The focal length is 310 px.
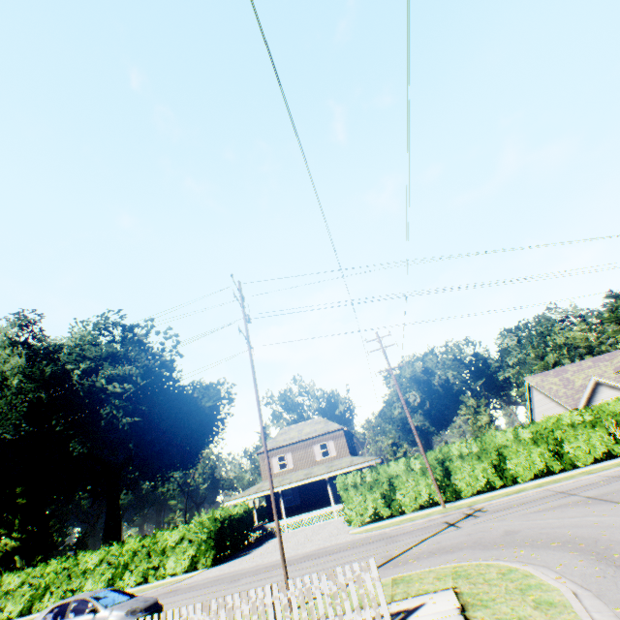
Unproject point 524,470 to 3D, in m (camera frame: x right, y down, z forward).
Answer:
(13.70, 10.24, 19.80)

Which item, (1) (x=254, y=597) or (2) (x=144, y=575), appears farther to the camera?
(2) (x=144, y=575)

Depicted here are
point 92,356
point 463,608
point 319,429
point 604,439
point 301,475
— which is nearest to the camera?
point 463,608

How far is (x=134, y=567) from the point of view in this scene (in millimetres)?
21859

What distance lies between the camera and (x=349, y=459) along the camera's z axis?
32.4 metres

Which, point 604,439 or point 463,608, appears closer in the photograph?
point 463,608

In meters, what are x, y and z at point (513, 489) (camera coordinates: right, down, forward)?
(11.90, 10.49, 18.09)

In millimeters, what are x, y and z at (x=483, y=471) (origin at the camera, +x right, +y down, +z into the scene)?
(11306, 10488, 20156)

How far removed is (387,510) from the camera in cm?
2062

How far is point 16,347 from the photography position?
41875 millimetres

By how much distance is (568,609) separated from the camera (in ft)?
17.7

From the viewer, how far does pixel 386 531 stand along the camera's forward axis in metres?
17.0

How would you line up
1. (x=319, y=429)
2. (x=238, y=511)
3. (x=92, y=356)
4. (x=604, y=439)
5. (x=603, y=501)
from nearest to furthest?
(x=603, y=501) → (x=604, y=439) → (x=238, y=511) → (x=319, y=429) → (x=92, y=356)

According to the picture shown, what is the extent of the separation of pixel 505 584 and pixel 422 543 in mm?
6453

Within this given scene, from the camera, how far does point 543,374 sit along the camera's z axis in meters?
34.8

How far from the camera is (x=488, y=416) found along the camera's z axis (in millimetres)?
41219

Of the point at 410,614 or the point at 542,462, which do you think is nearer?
the point at 410,614

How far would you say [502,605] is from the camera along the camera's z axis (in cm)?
611

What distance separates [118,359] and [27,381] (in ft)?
35.4

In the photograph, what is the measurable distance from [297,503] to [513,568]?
29581 mm

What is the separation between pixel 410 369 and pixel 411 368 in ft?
1.24

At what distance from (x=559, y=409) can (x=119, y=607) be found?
38063 millimetres

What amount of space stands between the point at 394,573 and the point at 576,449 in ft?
56.2
